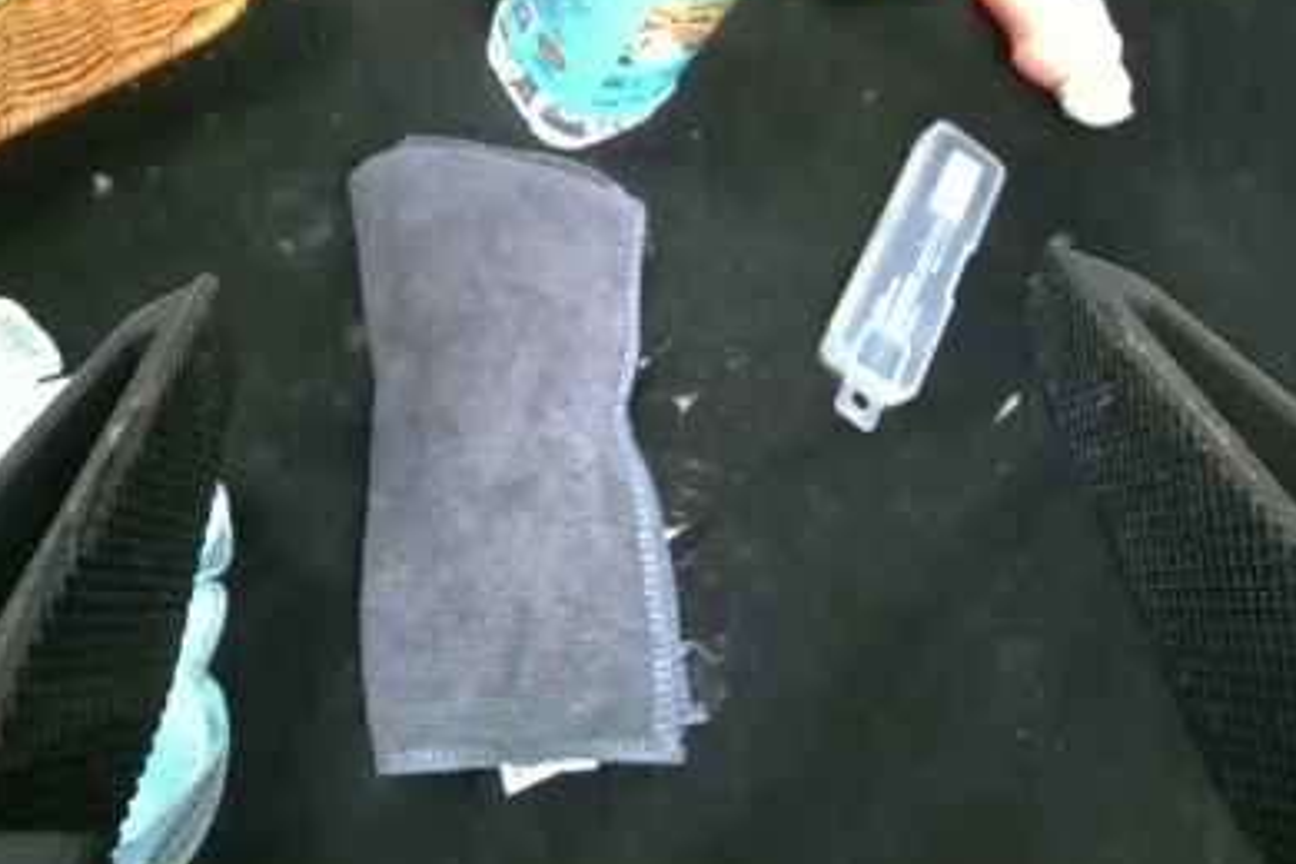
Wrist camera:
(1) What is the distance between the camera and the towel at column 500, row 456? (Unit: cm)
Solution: Around 29.8cm.
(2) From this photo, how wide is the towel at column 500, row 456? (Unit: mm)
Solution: About 79mm across.
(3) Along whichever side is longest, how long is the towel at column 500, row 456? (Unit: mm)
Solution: I make the towel at column 500, row 456 about 175mm.
